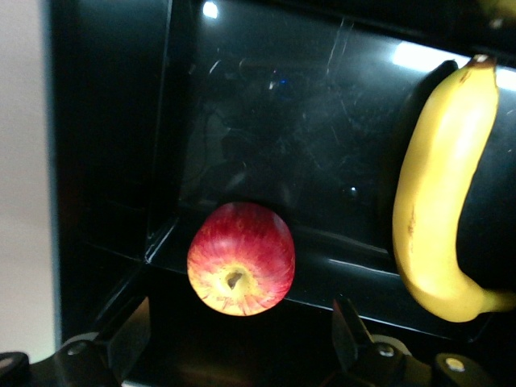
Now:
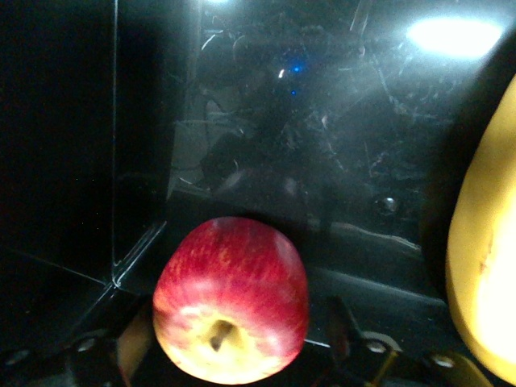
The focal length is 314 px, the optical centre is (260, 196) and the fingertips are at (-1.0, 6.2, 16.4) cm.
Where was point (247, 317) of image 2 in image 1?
[253, 263]
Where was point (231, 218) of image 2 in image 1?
[241, 202]
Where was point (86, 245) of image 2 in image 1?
[131, 229]
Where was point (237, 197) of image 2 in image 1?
[244, 188]
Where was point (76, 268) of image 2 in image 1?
[122, 251]
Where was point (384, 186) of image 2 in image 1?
[348, 179]
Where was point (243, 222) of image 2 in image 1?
[250, 205]
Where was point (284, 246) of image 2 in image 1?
[279, 221]
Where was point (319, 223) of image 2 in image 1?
[304, 207]
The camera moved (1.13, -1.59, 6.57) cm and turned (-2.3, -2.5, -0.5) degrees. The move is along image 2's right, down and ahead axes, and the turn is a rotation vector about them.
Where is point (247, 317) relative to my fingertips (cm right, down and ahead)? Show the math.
Match in image 1: (253, 263)
Lens distortion: small
With the camera's turn undone = (253, 263) rotated by (2.3, 2.5, 0.5) degrees = (266, 250)
Shift in y = 250 − 317 = -67 px
Pixels from centre = 250 − 196 = 54 px
Depth = (focal length × move down − pixels from centre × move ahead) ÷ shift = (314 × (-1.59) − 54 × 6.57) ÷ (-67) = (-499.26 − 354.78) ÷ (-67) = -854.04 ÷ (-67) = 12.7 cm
Right of the camera = (x − centre x) × depth ÷ focal length = (247 − 260) × 12.7 ÷ 314 = -0.5 cm
Down from the camera = (y − centre y) × depth ÷ focal length = (317 − 196) × 12.7 ÷ 314 = 4.9 cm
From the fingertips = (right, down, depth) − fingertips = (-0.5, 4.9, 12.7) − (-1.0, 6.2, 16.4) = (0.5, -1.3, -3.7) cm
Between the fingers? maybe
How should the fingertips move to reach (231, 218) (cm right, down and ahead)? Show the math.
Match in image 1: (241, 202)
Lens distortion: small
With the camera's turn undone = (241, 202) rotated by (2.3, 2.5, 0.5) degrees = (255, 189)
Shift in y = 189 − 218 = -29 px
Pixels from centre = 189 − 196 = -7 px
Depth = (focal length × move down − pixels from centre × move ahead) ÷ shift = (314 × (-1.59) − (-7) × 6.57) ÷ (-29) = (-499.26 − (-45.99)) ÷ (-29) = -453.27 ÷ (-29) = 15.6 cm
Right of the camera = (x − centre x) × depth ÷ focal length = (231 − 260) × 15.6 ÷ 314 = -1.4 cm
Down from the camera = (y − centre y) × depth ÷ focal length = (218 − 196) × 15.6 ÷ 314 = 1.1 cm
From the fingertips = (right, down, depth) − fingertips = (-1.4, 1.1, 15.6) − (-1.0, 6.2, 16.4) = (-0.4, -5.1, -0.8) cm
Between the fingers? no
